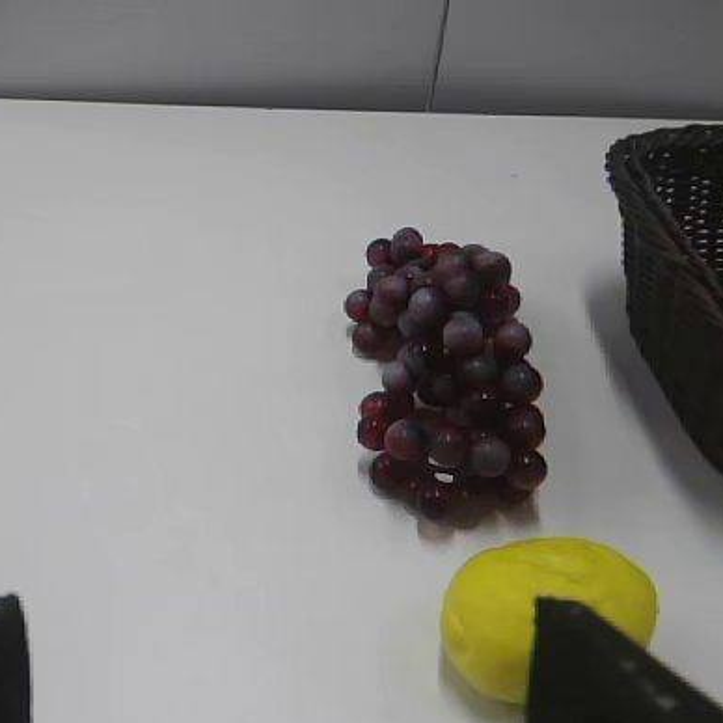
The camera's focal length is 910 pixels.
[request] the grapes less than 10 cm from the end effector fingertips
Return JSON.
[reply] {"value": false}
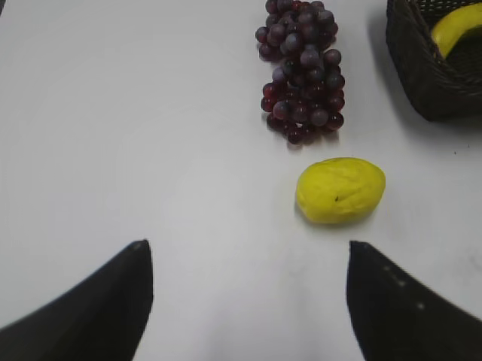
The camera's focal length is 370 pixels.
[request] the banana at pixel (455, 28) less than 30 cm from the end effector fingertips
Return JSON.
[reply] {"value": false}
